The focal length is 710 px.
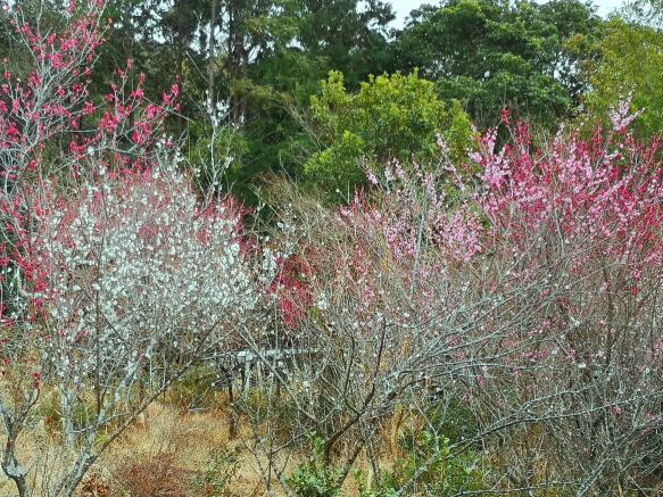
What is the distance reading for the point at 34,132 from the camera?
765 centimetres

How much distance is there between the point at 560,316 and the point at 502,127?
12272 mm

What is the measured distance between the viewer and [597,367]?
4405 mm

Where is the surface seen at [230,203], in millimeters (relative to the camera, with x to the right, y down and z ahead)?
(-1411, -634, 9878)

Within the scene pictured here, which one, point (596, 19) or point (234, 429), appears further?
point (596, 19)

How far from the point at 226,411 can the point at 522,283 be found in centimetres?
471

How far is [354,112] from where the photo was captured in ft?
41.3

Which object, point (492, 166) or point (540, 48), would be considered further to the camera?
point (540, 48)

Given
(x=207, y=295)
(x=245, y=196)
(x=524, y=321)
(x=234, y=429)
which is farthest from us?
(x=245, y=196)

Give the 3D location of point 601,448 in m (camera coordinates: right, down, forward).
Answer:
(1.65, 1.22, 4.31)

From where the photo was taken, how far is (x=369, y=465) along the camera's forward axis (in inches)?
231

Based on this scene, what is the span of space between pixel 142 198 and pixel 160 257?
2.95 feet

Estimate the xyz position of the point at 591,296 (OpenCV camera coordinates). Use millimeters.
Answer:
(1615, 296, 4379)

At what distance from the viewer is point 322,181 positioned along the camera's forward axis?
41.2 feet

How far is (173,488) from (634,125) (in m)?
10.3

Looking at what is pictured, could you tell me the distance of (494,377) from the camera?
14.0 ft

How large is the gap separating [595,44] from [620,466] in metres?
13.0

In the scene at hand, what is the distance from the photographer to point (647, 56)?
42.7 ft

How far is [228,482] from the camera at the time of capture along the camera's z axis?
514 centimetres

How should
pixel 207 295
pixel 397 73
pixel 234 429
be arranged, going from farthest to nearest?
pixel 397 73 → pixel 234 429 → pixel 207 295

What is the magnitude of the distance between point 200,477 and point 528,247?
2882mm

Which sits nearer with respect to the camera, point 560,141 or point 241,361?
point 560,141

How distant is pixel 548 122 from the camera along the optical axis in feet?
52.7
